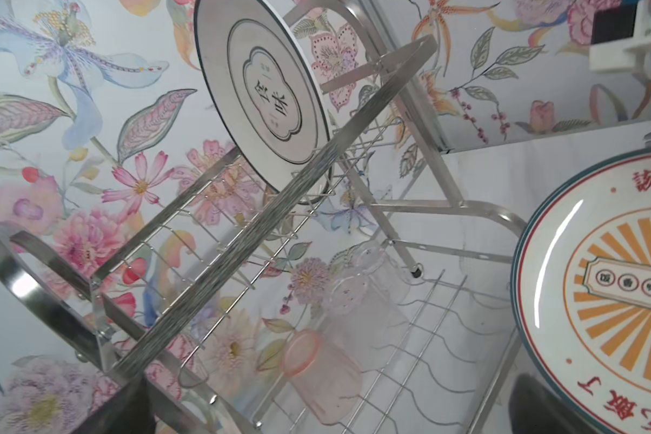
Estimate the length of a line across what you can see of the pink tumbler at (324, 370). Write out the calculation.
Actual span ≈ 6.4 cm
Edges: (298, 393), (344, 354)
Span in pixels = √((344 - 298)² + (393 - 354)²) = 60 px
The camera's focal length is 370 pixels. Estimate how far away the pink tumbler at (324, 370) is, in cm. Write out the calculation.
Depth = focal length · actual span / span in pixels = 370 · 6.4 / 60 = 39.5 cm
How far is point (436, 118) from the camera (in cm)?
91.3
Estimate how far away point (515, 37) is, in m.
0.680
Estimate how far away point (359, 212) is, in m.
0.821
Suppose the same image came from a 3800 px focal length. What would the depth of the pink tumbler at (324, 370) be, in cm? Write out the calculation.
Depth = focal length · actual span / span in pixels = 3800 · 6.4 / 60 = 405.3 cm
